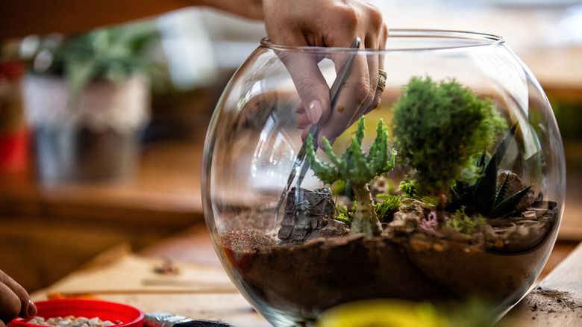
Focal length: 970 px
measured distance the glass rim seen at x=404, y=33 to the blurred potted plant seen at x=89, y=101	33 in
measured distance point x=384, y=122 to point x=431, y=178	2 in
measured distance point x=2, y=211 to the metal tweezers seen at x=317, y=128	42 in
